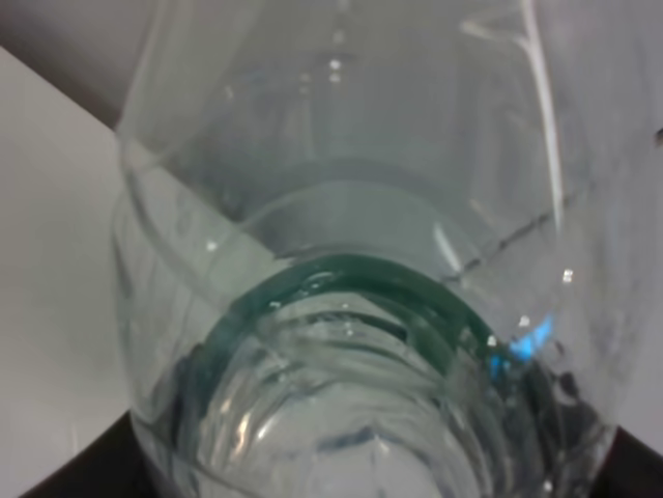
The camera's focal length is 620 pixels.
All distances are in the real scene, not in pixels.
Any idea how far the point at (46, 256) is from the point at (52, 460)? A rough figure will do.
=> ~10 cm
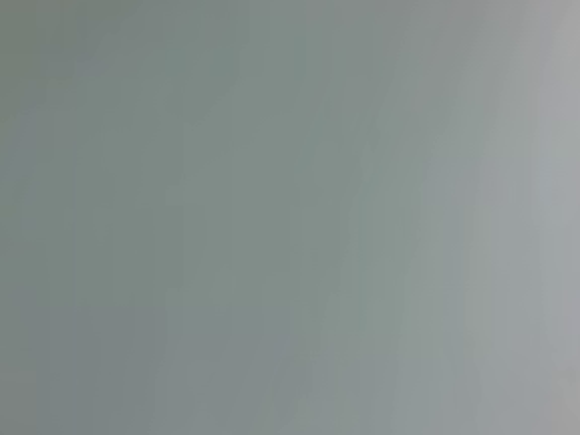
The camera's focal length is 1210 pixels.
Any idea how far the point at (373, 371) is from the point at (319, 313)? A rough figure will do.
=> ~3 cm
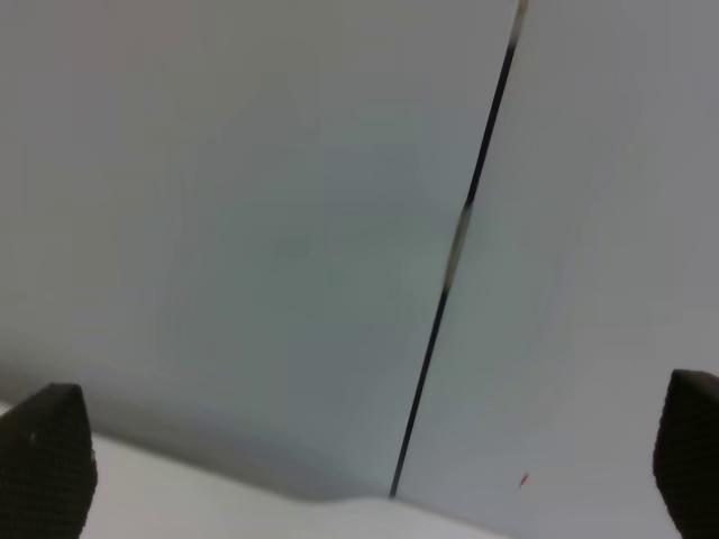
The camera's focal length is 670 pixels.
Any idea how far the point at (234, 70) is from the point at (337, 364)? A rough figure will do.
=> ~18 cm
